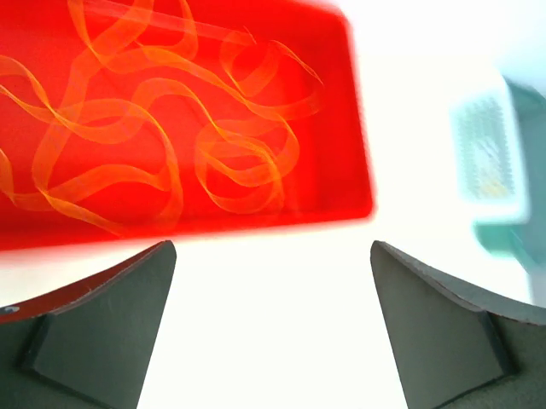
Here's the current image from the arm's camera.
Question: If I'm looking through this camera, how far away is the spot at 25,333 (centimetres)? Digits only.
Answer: 6.2

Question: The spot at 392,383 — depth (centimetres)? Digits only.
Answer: 50.1

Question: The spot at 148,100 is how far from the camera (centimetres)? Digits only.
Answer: 37.3

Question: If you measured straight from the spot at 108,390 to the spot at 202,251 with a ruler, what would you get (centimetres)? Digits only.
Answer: 29.9

